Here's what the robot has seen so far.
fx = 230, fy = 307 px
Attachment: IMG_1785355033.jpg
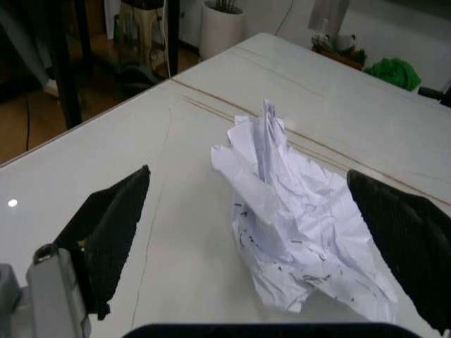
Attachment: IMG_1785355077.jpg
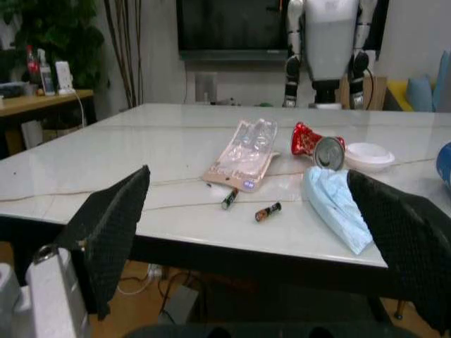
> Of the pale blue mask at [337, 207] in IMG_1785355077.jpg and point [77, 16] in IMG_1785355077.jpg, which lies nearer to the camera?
the pale blue mask at [337, 207] in IMG_1785355077.jpg
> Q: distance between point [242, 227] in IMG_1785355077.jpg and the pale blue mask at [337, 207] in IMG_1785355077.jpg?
Roughly 12.5 cm.
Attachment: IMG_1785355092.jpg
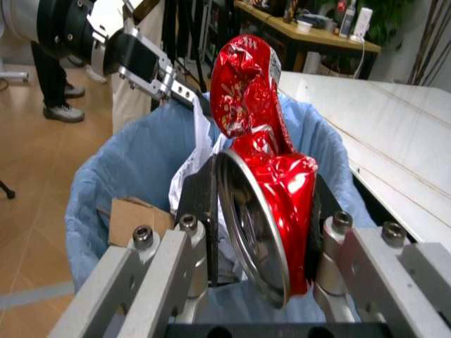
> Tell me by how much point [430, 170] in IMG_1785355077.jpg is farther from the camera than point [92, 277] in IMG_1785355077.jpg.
My estimate is 32.9 cm.
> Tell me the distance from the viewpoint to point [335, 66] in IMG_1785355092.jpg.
Roughly 223.9 cm.
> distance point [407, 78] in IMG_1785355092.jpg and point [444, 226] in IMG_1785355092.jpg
About 284.5 cm.
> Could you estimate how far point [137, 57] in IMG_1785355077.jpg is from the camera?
I'd estimate 264.1 cm.
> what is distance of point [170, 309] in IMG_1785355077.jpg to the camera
Approximately 111.6 cm.
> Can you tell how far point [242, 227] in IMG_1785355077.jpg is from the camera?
About 28.4 cm.
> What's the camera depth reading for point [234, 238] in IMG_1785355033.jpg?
The depth is 18.5 cm.
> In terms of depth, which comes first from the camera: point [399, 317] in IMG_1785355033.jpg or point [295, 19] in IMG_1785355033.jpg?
Should be point [399, 317] in IMG_1785355033.jpg.
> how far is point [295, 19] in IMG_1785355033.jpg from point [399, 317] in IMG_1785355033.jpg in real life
Best guess: 219.3 cm.
